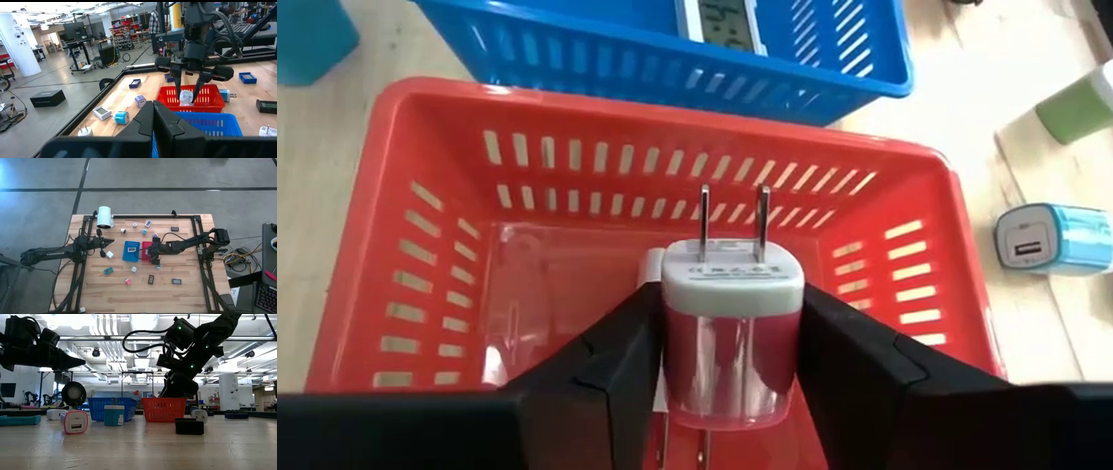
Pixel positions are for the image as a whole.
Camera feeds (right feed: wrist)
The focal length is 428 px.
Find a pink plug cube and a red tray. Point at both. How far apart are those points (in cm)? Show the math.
Pink plug cube: pixel (732, 332), depth: about 8.5 cm
Red tray: pixel (448, 156), depth: about 10.9 cm
Gap across the image: about 8.1 cm
Depth gap = 10.9 - 8.5 = 2.4 cm
Total distance = sqrt(gap across the image^2 + depth gap^2) = sqrt(8.1^2 + 2.4^2) = 8.4 cm
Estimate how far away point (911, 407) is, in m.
0.057
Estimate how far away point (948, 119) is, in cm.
22.2
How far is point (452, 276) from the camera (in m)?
0.116
